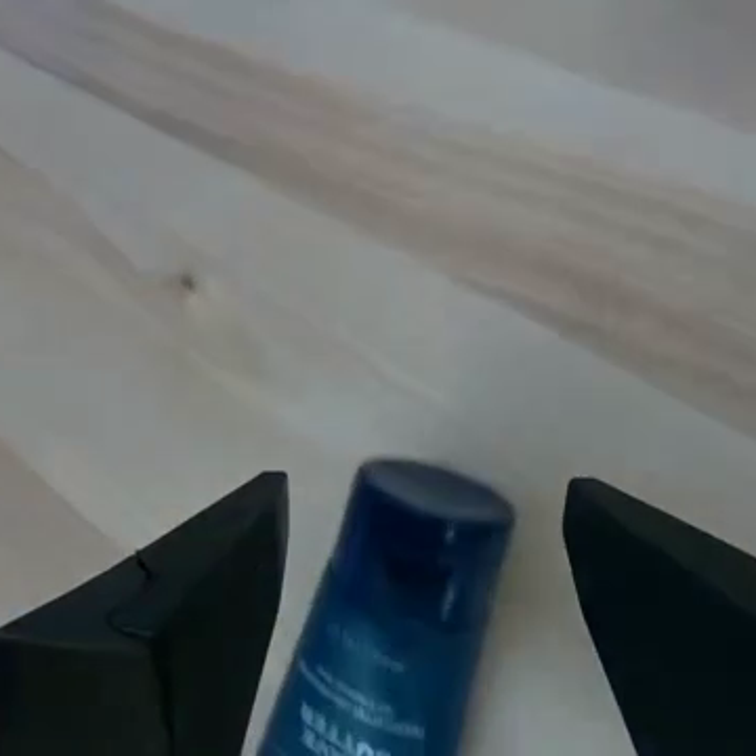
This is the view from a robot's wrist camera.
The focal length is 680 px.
Q: how far are the fingertips from the small dark blue tube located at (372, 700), in cm?
=> 3.5
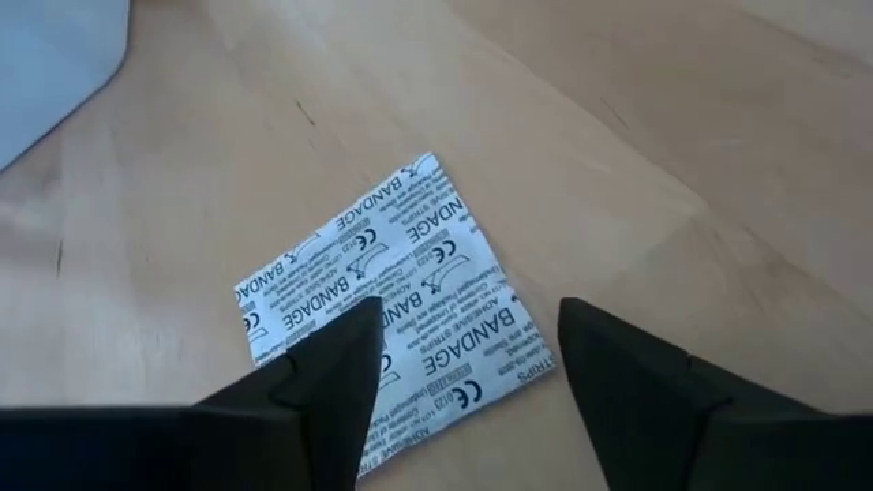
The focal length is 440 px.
Q: how far are the fingertips from the white printed bandage packet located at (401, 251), in cm?
=> 3.8
